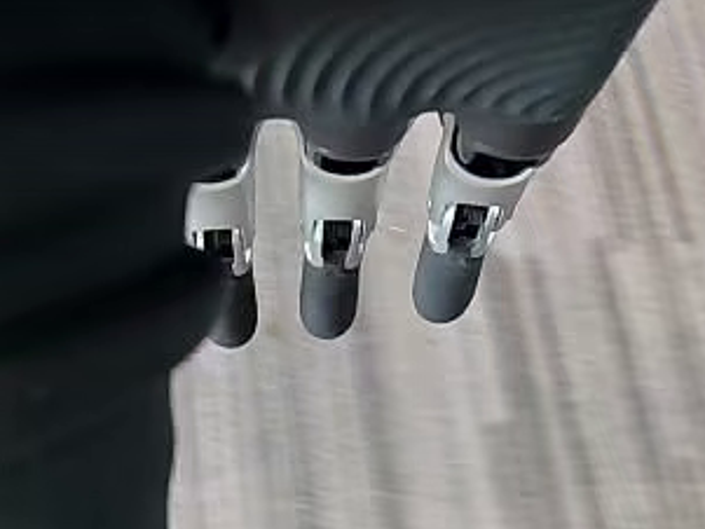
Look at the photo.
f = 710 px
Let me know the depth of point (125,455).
approximately 59mm
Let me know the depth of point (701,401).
approximately 570mm
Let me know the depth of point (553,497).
approximately 555mm
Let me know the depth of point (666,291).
approximately 606mm
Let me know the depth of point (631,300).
approximately 607mm
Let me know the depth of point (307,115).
approximately 89mm
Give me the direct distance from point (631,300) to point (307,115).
approximately 569mm
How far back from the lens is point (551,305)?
approximately 613mm
